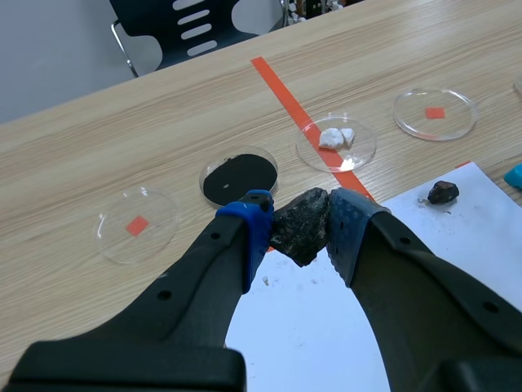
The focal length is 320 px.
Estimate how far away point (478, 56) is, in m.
0.433
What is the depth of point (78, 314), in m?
0.287
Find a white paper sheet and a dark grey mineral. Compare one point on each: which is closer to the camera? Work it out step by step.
White paper sheet: pixel (302, 332), depth ≈ 25.5 cm
Dark grey mineral: pixel (299, 236), depth ≈ 13.0 cm
Comparison: 13.0 < 25.5
Closer: dark grey mineral
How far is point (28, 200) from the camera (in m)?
0.379
